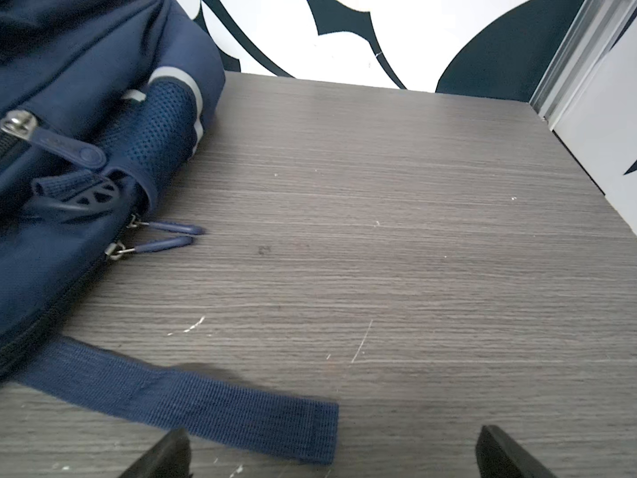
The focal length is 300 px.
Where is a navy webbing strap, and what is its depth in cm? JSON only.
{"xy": [283, 426], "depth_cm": 13.7}
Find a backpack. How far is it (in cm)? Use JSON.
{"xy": [75, 92], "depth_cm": 17.3}
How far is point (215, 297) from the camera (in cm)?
17.5
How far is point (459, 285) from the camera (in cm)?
19.9
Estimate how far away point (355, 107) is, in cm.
34.7
